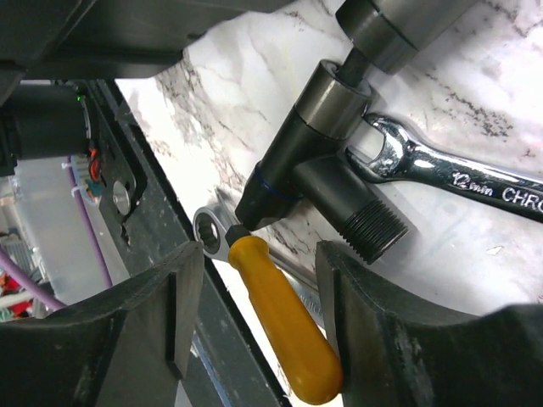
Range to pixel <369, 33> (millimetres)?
approximately 90mm
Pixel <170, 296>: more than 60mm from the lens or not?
yep
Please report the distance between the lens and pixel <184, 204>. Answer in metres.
approximately 0.229m
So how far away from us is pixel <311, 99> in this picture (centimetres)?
approximately 11.4cm
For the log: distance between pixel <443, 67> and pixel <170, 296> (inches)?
approximately 4.4in
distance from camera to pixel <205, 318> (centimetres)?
approximately 24.5cm
